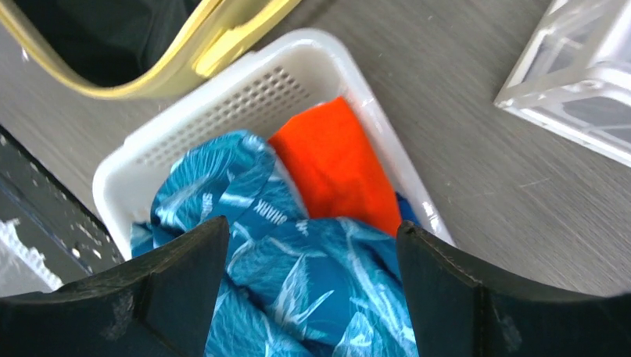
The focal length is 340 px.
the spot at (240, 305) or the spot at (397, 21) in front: The spot at (240, 305)
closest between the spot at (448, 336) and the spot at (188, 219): The spot at (448, 336)
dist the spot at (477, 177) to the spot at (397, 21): 175 mm
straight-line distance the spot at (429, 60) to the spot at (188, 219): 267 mm
